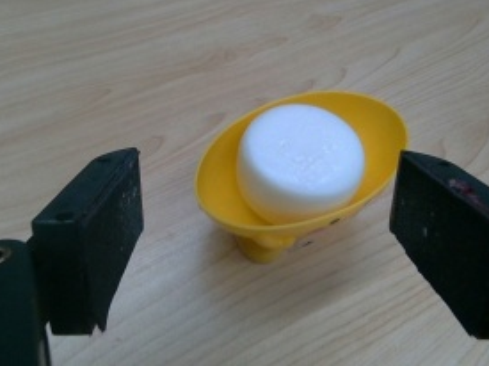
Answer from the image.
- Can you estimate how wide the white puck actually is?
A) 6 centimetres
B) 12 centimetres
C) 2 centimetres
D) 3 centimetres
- A) 6 centimetres
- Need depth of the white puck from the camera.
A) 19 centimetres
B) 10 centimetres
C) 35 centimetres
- A) 19 centimetres
